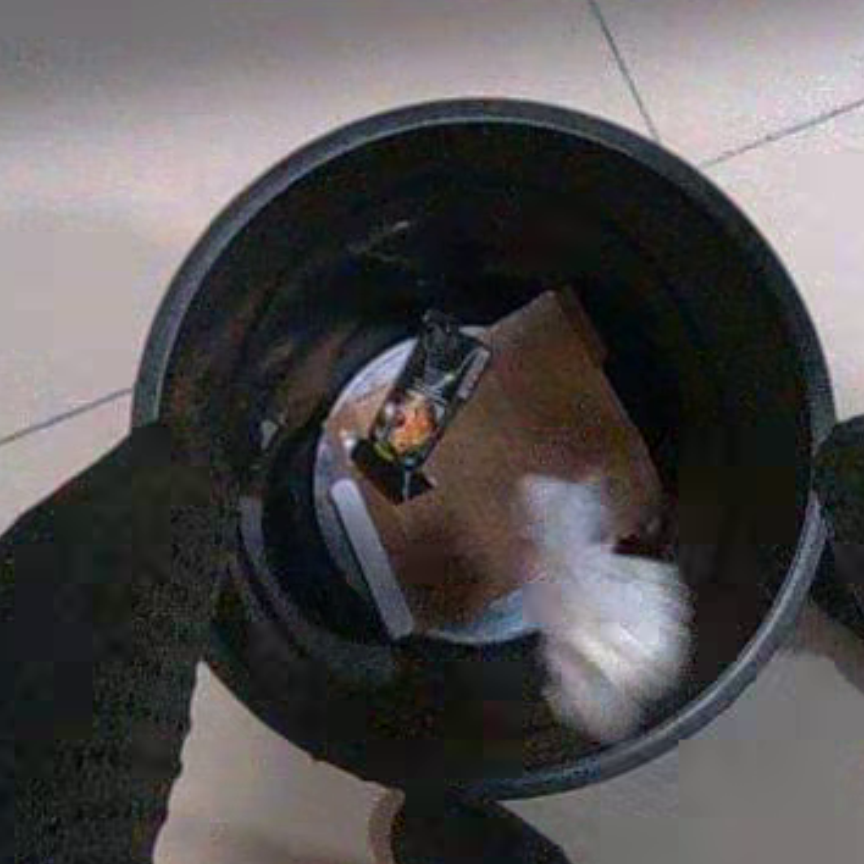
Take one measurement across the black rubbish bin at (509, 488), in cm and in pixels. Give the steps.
Physical size ≈ 24.7 cm
Edge pixels: (393, 113), (600, 780)
Size in the image = √((600 − 393)² + (780 − 113)²) = 698 px
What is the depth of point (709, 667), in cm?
35.9
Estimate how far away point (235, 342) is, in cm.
41.8
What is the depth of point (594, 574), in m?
0.529
